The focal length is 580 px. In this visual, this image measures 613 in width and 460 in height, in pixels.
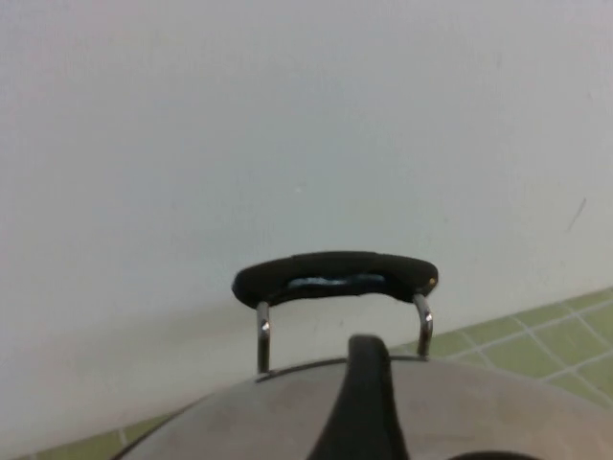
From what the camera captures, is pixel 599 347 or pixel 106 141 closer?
pixel 106 141

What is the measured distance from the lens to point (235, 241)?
0.342 m

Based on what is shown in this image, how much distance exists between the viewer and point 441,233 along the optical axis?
411mm

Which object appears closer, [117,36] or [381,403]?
[381,403]

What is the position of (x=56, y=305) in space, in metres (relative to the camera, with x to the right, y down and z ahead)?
(-0.133, 0.037, 0.316)

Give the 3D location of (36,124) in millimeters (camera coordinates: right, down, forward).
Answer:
(-120, -51, 262)

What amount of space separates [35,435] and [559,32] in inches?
16.09

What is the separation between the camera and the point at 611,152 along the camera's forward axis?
0.436 m

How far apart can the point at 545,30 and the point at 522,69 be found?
0.083ft

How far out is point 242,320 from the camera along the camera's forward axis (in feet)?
1.238

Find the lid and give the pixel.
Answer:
(498, 403)

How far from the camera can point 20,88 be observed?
0.829 feet

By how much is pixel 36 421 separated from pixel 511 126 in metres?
0.353

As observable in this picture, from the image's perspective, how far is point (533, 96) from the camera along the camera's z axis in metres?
0.379

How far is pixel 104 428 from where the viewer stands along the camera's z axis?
0.382 metres

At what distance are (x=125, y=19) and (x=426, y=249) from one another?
0.826 feet

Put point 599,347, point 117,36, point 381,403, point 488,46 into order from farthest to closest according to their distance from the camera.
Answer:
point 599,347 → point 488,46 → point 117,36 → point 381,403

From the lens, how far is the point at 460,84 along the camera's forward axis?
13.86 inches
